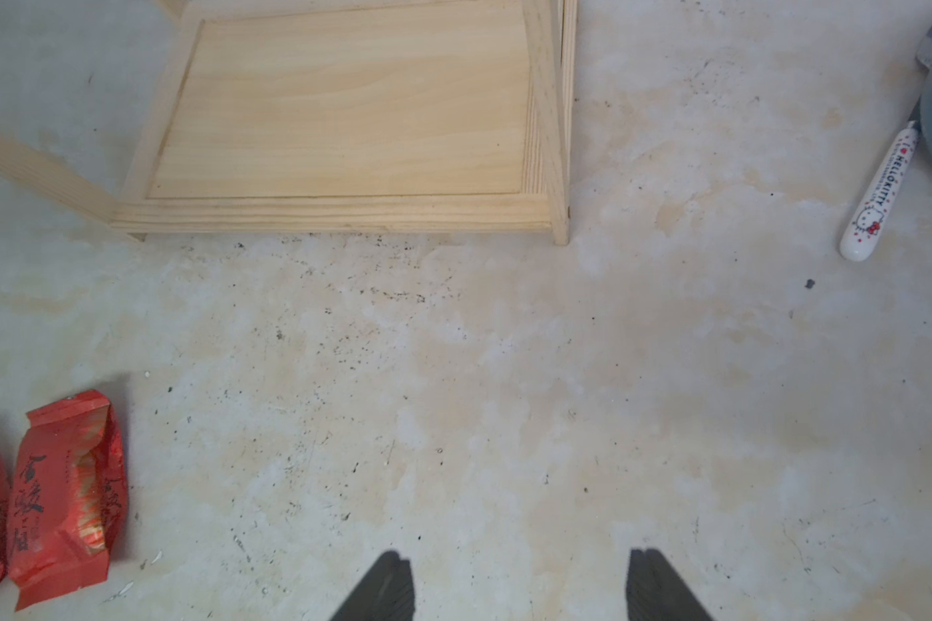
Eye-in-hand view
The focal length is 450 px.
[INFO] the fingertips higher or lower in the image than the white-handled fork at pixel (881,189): lower
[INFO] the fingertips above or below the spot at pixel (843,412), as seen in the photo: below
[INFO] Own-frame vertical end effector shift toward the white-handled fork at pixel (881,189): up
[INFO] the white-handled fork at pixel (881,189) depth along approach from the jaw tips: 181 mm
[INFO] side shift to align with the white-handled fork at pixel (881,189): right: 192 mm
